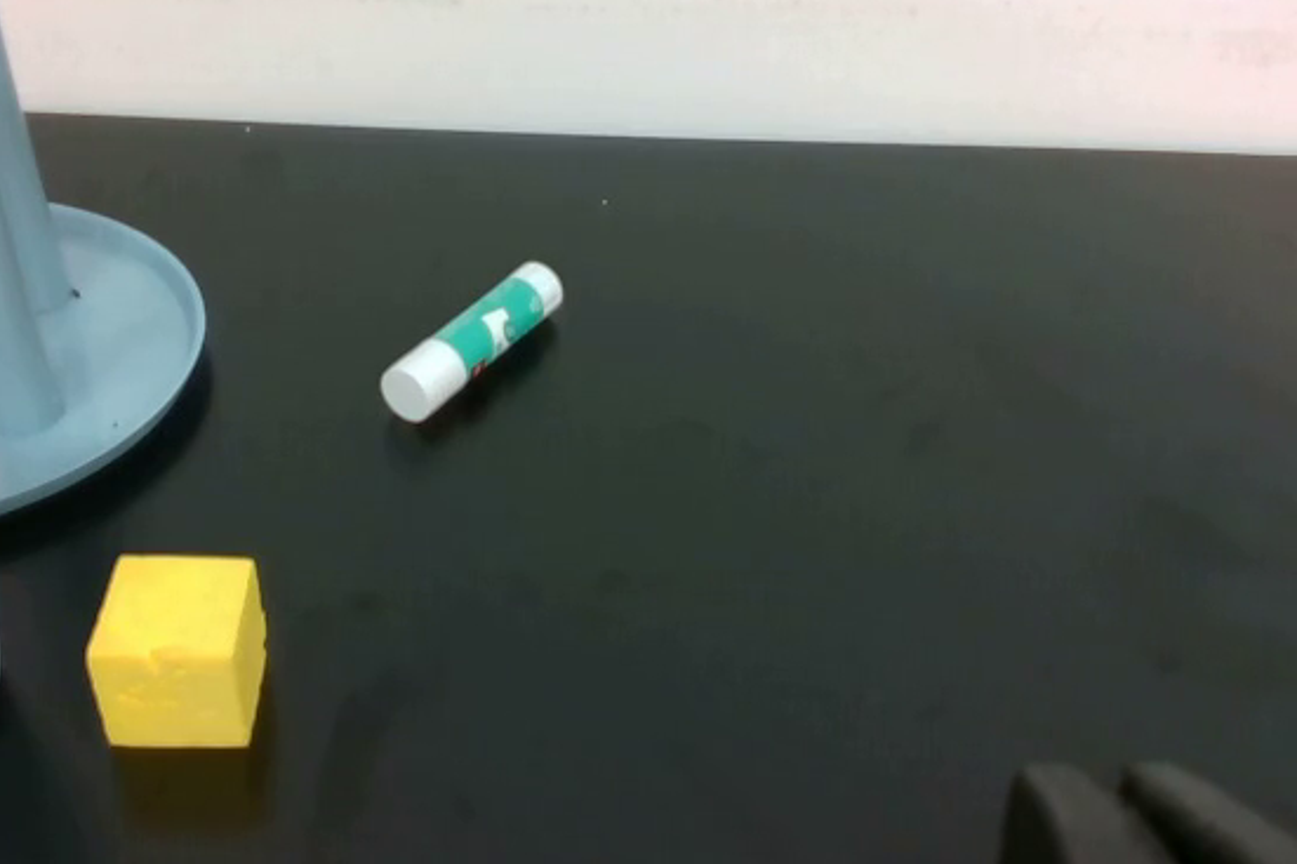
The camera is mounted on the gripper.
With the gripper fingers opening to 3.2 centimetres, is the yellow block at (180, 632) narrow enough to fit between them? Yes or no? No
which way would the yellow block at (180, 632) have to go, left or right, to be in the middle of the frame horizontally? Right
